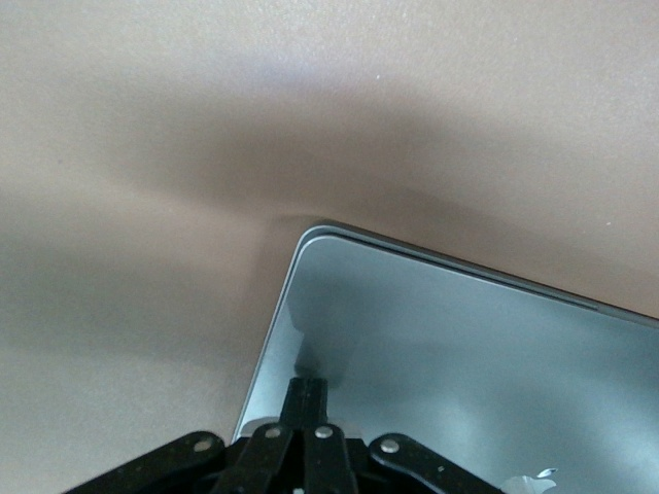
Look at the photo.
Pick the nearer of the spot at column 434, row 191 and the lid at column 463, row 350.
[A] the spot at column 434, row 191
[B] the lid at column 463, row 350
A
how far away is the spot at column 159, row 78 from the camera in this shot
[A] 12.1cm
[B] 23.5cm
A
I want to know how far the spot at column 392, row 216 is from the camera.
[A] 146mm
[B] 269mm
A
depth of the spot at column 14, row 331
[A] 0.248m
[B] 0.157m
B
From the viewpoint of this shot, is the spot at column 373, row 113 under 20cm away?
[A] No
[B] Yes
B
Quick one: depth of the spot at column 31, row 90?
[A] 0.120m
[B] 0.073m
A
